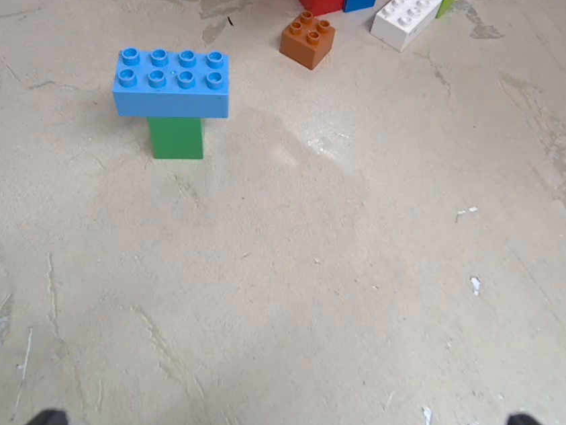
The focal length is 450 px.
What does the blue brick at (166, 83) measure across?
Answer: about 1.4 inches
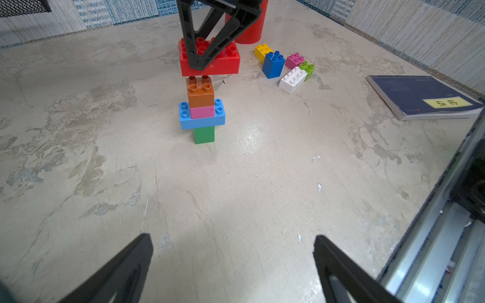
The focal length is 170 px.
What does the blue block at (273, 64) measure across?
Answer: about 1.6 inches
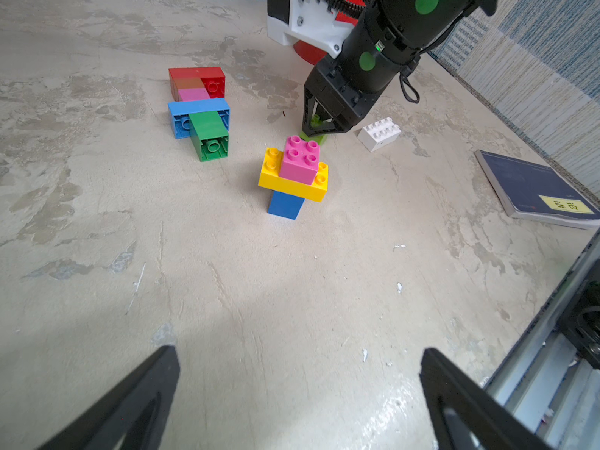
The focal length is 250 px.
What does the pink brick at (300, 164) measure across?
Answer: about 1.2 inches
